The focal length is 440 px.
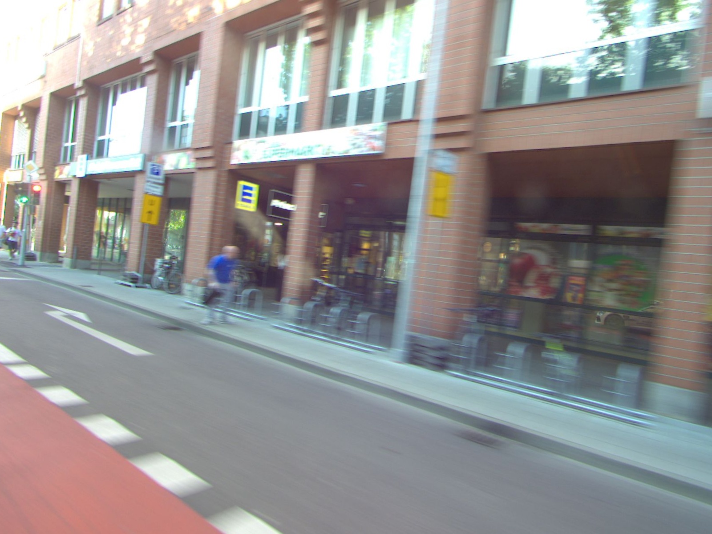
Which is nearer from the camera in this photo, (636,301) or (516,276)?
(636,301)

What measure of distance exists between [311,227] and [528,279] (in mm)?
5538

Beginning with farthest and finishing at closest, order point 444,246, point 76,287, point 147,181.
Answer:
point 147,181 > point 76,287 > point 444,246

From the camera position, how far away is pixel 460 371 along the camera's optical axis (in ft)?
24.1

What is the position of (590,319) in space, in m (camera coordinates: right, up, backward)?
(6.72, -1.45, -12.58)

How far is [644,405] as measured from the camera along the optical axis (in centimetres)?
648

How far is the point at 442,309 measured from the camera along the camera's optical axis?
307 inches

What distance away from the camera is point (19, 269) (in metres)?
16.3

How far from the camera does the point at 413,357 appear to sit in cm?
739

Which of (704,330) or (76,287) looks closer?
(704,330)

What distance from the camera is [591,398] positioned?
21.4 feet

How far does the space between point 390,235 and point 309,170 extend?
13.1 ft

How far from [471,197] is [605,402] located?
3768mm

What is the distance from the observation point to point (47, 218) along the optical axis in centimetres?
2044

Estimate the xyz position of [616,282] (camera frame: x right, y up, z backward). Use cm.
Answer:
(584, -35, -988)

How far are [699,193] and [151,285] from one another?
14.7 meters

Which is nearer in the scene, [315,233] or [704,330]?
[704,330]

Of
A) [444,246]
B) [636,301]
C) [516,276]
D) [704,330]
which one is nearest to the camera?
[704,330]

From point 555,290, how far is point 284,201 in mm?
8473

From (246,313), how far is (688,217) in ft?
28.5

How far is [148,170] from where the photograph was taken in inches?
538

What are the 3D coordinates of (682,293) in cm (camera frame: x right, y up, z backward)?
(443, -35, -597)

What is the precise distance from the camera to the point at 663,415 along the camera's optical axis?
5.95 m
